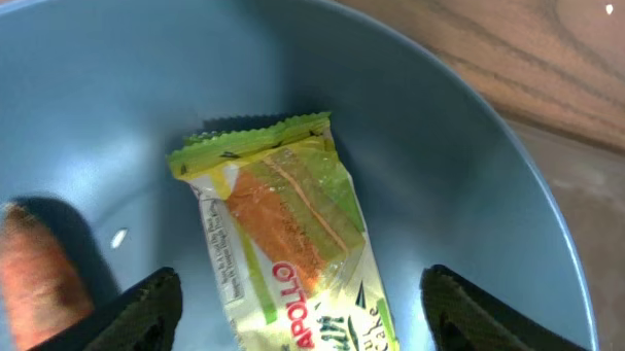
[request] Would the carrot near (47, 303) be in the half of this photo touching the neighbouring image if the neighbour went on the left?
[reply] yes
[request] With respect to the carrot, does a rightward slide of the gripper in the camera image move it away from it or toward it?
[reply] away from it
